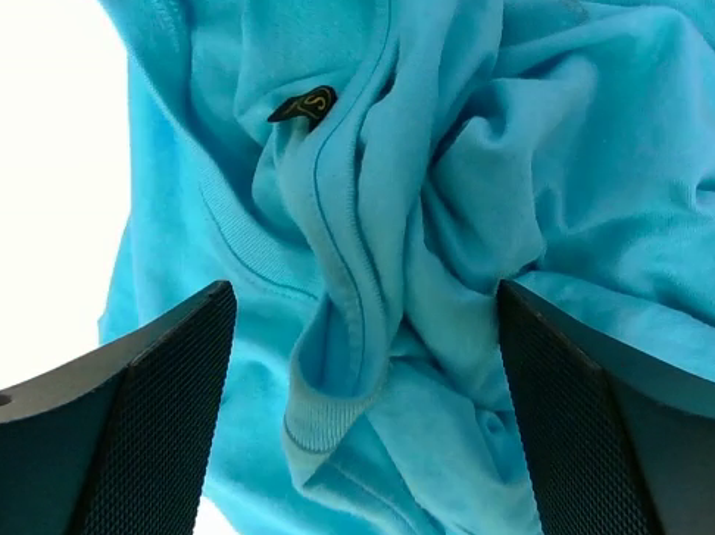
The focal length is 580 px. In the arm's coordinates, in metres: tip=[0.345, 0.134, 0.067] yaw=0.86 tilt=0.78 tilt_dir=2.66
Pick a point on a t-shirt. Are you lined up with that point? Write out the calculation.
T-shirt: at (598, 156)
Going straight down, the gripper lands at: (361, 295)
Error right in the image ≈ 0.061 m
Error up in the image ≈ 0.035 m
Image right, in the arm's axes = (cos(yaw), sin(yaw)) = (cos(0.86), sin(0.86)) = (0.652, 0.758)
Image up, in the arm's axes = (-sin(yaw), cos(yaw)) = (-0.758, 0.652)
Move = error right × image right + error up × image up = 0.061 × (0.652, 0.758) + 0.035 × (-0.758, 0.652) = (0.013, 0.069) m
Goal = tip + move = (0.345, 0.134) + (0.013, 0.069) = (0.358, 0.203) m
Length of the move = √(0.013² + 0.069²) = 0.070 m
Lined up (within 0.02 m)? 0.070 ≥ 0.02, so no
